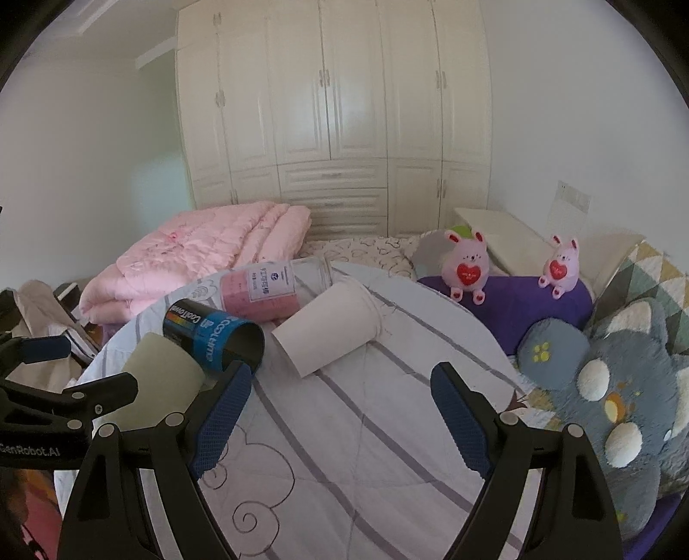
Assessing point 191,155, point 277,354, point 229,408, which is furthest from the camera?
point 191,155

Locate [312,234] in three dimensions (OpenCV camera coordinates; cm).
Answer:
(-20.5, -47.2, 200.8)

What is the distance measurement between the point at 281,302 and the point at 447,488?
244mm

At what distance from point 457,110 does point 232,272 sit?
1.881 m

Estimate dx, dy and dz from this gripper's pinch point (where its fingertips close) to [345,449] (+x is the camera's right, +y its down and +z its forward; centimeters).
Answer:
(0.4, 8.3, 5.3)

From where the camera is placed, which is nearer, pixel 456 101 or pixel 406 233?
pixel 456 101

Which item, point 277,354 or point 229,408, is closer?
point 229,408

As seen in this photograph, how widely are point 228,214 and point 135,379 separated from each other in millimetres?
1371

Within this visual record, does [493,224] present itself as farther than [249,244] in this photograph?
Yes

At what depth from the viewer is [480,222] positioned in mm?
1261

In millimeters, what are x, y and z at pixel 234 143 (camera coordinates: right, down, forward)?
(-781, -1137, 1641)

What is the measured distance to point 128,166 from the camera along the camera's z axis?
177.3cm

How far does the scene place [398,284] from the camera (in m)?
0.363

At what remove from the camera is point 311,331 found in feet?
0.760

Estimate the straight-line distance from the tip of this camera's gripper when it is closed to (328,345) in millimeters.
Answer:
106

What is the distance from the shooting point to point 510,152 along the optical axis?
4.053 ft

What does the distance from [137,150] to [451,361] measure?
3.088 meters

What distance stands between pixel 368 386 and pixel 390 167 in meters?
1.773

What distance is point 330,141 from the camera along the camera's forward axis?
1613 mm

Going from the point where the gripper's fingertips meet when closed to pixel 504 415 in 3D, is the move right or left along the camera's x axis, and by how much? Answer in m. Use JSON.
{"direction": "right", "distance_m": 0.054}

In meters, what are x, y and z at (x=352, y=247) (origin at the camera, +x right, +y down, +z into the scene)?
(0.070, -0.268, 1.470)

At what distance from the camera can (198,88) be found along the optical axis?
135.0 cm

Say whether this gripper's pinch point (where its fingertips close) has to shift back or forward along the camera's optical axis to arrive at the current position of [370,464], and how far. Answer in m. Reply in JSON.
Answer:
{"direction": "forward", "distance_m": 0.040}

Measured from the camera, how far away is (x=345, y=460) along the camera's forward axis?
174 mm

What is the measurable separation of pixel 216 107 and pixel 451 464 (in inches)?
88.77

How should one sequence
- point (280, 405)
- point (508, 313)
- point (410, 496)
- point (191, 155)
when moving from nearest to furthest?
point (410, 496) < point (280, 405) < point (508, 313) < point (191, 155)

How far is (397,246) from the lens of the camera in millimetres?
1436
